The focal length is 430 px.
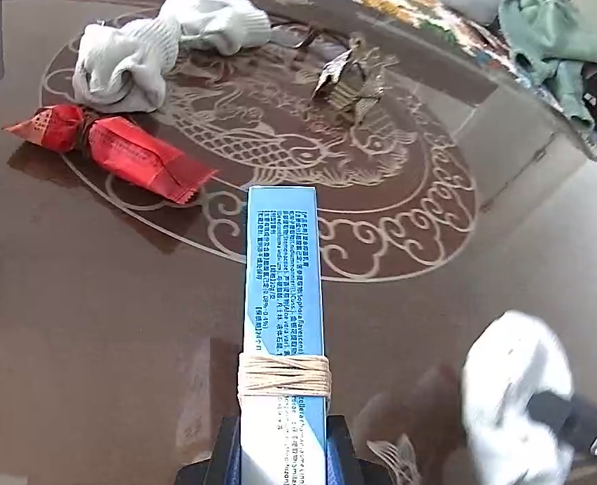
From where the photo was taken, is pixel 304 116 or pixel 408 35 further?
pixel 408 35

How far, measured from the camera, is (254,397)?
0.345ft

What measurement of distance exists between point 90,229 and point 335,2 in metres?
0.519

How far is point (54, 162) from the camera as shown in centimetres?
21.7

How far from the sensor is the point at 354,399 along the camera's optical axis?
0.201m

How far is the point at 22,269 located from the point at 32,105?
0.132 metres

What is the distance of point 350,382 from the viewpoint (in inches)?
8.13

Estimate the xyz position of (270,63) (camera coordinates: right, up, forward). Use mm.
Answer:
(-23, 163, 366)

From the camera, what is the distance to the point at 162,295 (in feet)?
0.642

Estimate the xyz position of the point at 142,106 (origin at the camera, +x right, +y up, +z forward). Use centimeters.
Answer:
(-9.8, 9.1, 25.6)

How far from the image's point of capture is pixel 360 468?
89mm

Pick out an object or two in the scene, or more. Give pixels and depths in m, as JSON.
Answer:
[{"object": "red wrapper", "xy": [110, 150], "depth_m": 0.208}, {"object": "brown table", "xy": [9, 381], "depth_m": 0.144}, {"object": "white knitted glove", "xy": [516, 409], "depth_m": 0.154}]

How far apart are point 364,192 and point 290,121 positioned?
0.078 meters

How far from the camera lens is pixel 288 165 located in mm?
285

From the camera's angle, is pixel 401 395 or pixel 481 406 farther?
pixel 401 395

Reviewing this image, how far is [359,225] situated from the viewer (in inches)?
10.91

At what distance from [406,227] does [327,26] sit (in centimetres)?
31.0
